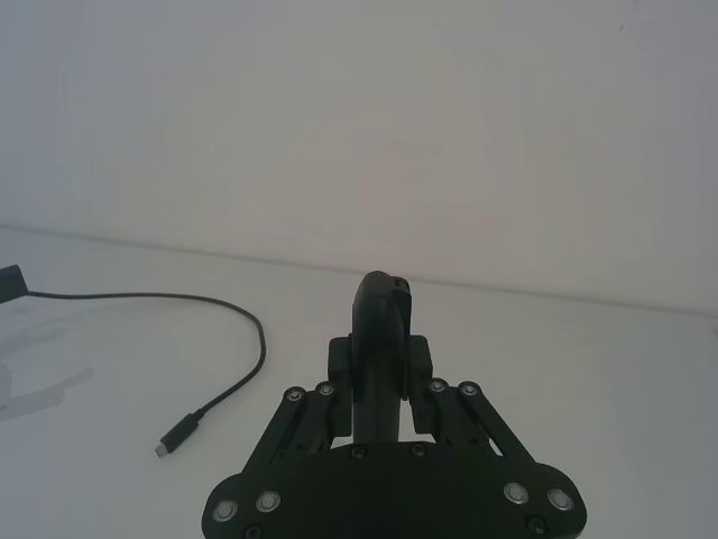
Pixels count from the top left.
what depth is the spot at pixel column 673, row 89 at
No need to be exact. Answer in a sentence. The range from the camera to the spot at pixel column 673, row 89 is 42cm.
Distance from camera: which is greater, the spot at pixel column 307, row 246 or the spot at pixel column 673, row 160? Answer in a sentence. Between the spot at pixel column 307, row 246 and the spot at pixel column 673, row 160, the greater distance from the camera belongs to the spot at pixel column 307, row 246.
I'd like the distance from the camera to the spot at pixel column 598, row 182. No need to be exact. Answer in a sentence. The camera's distance to the spot at pixel column 598, row 182 comes out to 47cm.
Distance of the spot at pixel column 637, row 405 from the lens? No need to be exact. Answer in a sentence. Measured from the camera, the spot at pixel column 637, row 405 is 34cm away.
Looking at this photo, what's the depth of the spot at pixel column 277, row 144? No need to be exact. Answer in a sentence. The spot at pixel column 277, row 144 appears at a camera distance of 53cm.
How far off is the spot at pixel column 284, row 347 from whoever took this picture? No need to be exact. Answer in a sentence. In this image, the depth of the spot at pixel column 284, row 347 is roughly 40cm.
